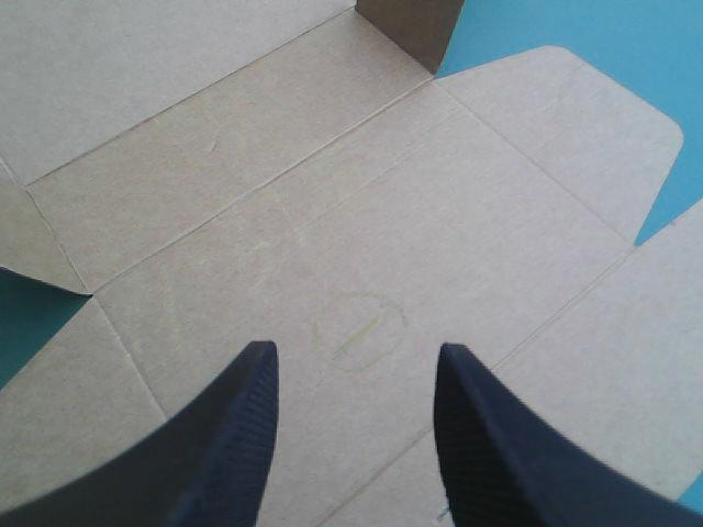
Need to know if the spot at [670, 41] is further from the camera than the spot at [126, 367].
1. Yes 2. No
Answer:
1
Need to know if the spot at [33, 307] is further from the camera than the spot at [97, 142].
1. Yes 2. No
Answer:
2
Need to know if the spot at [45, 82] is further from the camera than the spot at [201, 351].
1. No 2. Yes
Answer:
2
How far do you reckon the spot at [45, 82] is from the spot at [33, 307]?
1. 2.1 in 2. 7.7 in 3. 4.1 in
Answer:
2
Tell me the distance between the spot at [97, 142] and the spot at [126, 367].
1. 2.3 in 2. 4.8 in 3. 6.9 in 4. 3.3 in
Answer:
3
